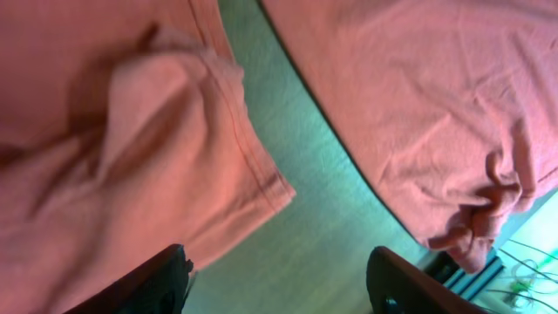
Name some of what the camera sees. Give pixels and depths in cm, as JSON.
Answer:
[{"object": "red cloth", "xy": [418, 104], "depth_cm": 23.3}]

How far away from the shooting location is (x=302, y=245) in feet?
0.796

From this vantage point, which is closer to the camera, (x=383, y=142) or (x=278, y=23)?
(x=278, y=23)

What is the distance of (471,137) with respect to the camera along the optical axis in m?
0.259

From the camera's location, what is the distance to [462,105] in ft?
0.810

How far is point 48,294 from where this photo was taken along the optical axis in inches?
7.44

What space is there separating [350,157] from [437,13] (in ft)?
0.423

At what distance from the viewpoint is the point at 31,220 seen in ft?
0.568

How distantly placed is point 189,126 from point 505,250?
0.369 meters

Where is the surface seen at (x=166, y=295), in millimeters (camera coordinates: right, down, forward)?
(-31, 39, 79)

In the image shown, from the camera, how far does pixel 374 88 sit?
8.58 inches

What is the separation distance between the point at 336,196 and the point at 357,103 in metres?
0.079

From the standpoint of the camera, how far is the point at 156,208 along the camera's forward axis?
0.193 meters

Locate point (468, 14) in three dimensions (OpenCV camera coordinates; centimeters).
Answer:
(15.4, -11.4, 22.4)

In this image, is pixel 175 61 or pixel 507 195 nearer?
pixel 175 61

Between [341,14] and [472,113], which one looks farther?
[472,113]

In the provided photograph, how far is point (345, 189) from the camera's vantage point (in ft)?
0.787

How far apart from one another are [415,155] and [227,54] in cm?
17.7
